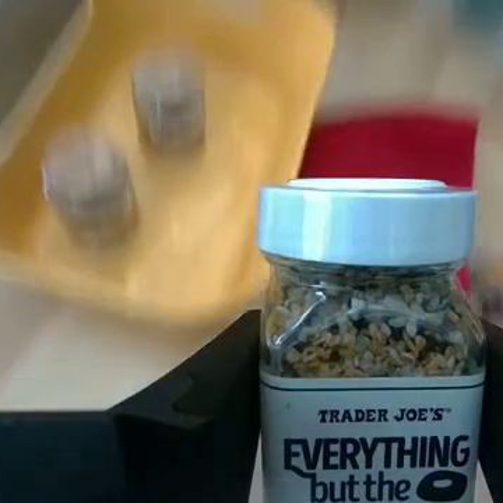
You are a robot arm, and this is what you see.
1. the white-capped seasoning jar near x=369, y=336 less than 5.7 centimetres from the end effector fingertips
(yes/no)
Yes.
